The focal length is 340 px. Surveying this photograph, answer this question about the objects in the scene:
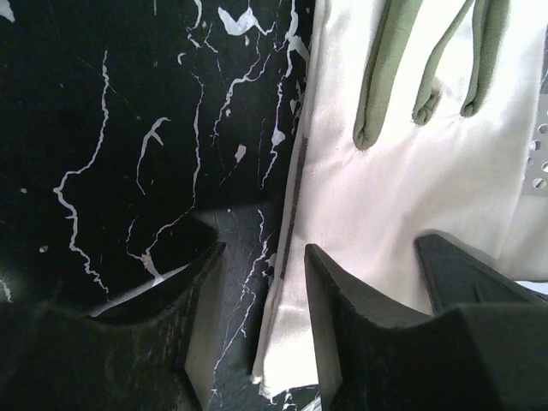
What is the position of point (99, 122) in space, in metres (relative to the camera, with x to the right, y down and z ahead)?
(-0.049, -0.026, 0.098)

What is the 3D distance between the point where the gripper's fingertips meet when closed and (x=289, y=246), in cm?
3.2

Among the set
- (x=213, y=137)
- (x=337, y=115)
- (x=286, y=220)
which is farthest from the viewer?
(x=286, y=220)

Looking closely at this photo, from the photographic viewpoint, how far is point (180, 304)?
8.0cm

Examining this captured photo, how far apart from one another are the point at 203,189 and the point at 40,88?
63mm

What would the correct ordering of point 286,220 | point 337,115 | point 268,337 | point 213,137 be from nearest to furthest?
point 213,137 → point 337,115 → point 286,220 → point 268,337

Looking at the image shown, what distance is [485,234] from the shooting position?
187 mm

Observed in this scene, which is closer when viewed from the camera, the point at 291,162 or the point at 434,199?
the point at 291,162

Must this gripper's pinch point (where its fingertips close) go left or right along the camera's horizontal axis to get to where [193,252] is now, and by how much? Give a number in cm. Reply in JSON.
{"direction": "left", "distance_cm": 3.1}

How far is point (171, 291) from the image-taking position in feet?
0.293

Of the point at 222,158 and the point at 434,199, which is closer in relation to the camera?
the point at 222,158

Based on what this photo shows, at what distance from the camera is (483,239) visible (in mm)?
187

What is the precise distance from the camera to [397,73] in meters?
0.154

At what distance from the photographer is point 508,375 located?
0.098 feet

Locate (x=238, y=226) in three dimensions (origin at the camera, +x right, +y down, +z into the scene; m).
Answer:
(-0.013, 0.008, 0.157)

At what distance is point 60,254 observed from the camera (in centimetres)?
10.6

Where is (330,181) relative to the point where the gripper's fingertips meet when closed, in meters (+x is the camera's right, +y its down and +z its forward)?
(0.031, -0.032, 0.011)

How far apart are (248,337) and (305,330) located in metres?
0.035

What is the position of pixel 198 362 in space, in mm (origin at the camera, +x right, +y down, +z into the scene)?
(-18, 40, 87)

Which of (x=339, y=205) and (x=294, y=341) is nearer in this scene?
(x=339, y=205)

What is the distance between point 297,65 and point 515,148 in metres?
0.130

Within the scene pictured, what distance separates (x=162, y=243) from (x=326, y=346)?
0.244 ft

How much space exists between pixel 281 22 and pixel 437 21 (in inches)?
3.10

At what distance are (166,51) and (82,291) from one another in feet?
0.280

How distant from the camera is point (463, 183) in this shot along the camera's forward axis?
7.36 inches

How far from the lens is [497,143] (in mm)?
180

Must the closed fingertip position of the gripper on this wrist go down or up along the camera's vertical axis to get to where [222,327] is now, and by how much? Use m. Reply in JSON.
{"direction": "down", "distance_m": 0.045}
